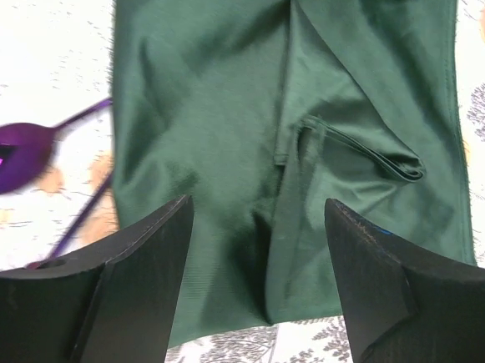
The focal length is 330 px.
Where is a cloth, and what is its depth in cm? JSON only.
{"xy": [271, 98], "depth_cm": 22.8}
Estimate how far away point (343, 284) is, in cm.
11.5
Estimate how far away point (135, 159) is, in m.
0.215
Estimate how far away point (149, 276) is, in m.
0.094
